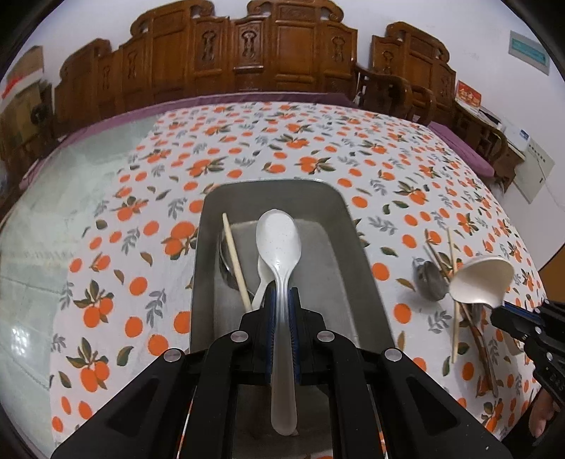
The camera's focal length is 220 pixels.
Can you tell how far the white plastic spoon at (279, 240) is from the camera? -> About 6.1 inches.
Which one is closer up, pixel (225, 90) or the chopstick at (235, 261)? -> The chopstick at (235, 261).
distance from camera to pixel (195, 151)? -> About 12.8 inches.
Quick one: depth of pixel (433, 305)? -> About 7.1 inches.
Next, the distance between the chopstick at (235, 261) and the grey metal tray at (356, 247). -> About 3.8 inches.
